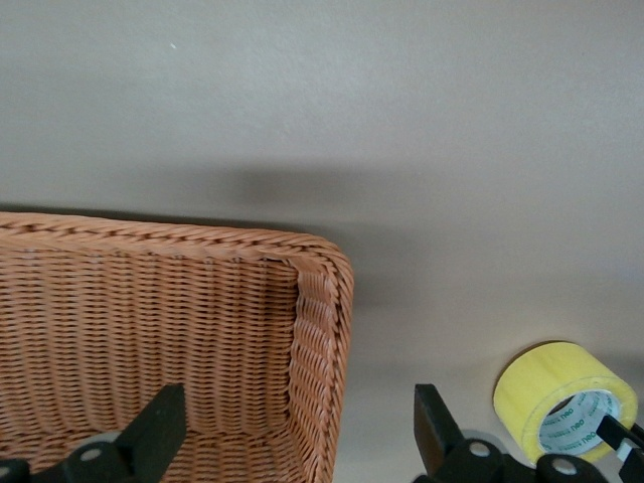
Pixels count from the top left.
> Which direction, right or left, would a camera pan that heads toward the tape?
Right.
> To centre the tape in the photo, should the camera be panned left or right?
Right.
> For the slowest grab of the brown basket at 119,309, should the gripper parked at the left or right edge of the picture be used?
Right.
